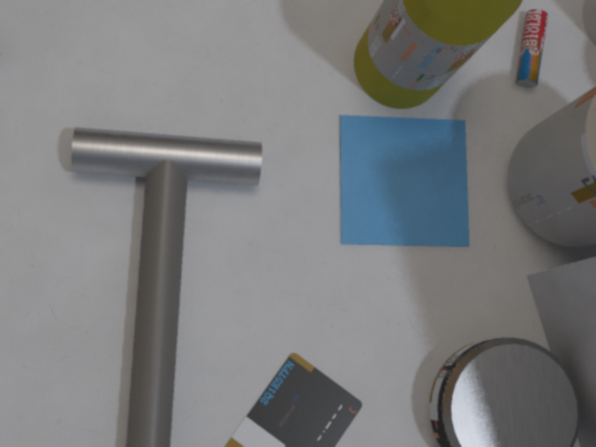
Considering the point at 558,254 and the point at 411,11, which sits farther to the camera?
the point at 558,254

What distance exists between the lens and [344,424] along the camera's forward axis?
1.786 feet

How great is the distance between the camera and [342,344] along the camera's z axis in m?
0.553

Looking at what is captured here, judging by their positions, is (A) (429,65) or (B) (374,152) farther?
(B) (374,152)

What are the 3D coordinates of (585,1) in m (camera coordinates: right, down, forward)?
(0.195, -0.151, 0.615)

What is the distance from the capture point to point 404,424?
551 mm

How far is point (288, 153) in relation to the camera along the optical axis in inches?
22.35

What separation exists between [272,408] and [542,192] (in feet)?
0.674

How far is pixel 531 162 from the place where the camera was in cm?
54.6

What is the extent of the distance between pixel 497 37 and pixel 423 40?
0.145 metres

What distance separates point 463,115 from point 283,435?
0.234 meters

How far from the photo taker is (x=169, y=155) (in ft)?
1.735

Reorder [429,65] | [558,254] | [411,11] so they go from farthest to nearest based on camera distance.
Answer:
[558,254] → [429,65] → [411,11]

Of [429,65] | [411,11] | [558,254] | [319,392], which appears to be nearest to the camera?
[411,11]

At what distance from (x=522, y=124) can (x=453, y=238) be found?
9.2cm

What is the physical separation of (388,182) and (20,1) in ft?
0.832

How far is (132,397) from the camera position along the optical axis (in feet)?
1.673

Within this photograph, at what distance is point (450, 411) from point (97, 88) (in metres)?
0.287

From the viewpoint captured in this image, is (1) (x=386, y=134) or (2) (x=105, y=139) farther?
(1) (x=386, y=134)

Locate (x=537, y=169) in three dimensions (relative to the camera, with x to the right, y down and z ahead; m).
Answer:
(0.142, -0.032, 0.536)

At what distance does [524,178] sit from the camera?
55.5 cm

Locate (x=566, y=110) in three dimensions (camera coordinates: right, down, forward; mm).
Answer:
(154, -65, 519)

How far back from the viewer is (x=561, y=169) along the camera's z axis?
0.507m
